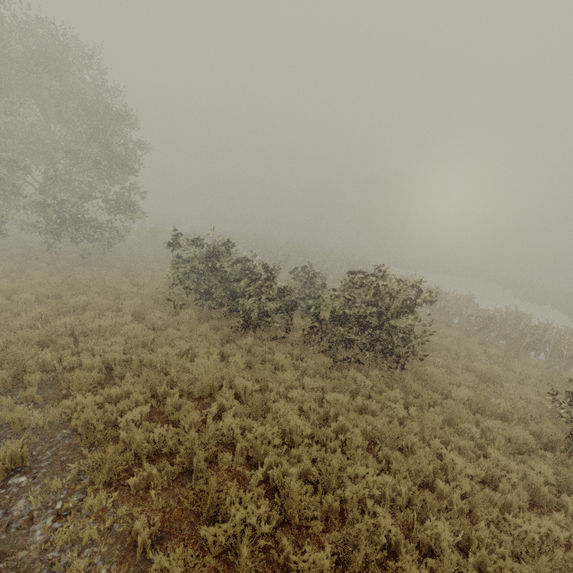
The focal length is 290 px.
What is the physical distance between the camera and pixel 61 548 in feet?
12.5

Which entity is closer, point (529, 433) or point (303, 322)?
point (529, 433)

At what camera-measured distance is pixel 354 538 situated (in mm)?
4316

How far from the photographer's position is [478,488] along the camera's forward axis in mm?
5555

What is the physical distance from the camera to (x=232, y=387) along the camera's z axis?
7.74 metres

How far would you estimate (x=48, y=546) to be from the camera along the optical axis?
380 centimetres

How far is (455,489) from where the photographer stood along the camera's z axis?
527cm

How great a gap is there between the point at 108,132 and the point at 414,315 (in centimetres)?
1775

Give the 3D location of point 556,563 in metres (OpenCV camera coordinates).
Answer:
(4.03, 4.14, 4.28)

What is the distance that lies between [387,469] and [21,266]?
57.9 ft

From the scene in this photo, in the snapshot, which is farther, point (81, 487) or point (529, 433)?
point (529, 433)

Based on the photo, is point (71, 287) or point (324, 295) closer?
point (324, 295)

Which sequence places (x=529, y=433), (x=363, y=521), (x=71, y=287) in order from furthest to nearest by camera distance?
1. (x=71, y=287)
2. (x=529, y=433)
3. (x=363, y=521)

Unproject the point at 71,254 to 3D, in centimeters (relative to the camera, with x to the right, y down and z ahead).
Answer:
(-1331, -196, 1770)

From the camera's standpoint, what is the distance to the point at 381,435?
6.26m

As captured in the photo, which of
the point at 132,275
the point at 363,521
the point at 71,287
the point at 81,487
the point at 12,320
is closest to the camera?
the point at 363,521

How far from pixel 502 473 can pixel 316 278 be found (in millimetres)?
9409

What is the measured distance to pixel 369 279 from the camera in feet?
32.2

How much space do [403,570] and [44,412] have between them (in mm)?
7138

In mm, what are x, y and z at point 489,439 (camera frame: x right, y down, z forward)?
(4830, 3636, 6824)

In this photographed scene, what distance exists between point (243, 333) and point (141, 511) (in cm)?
601

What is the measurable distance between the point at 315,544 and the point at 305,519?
0.38 m
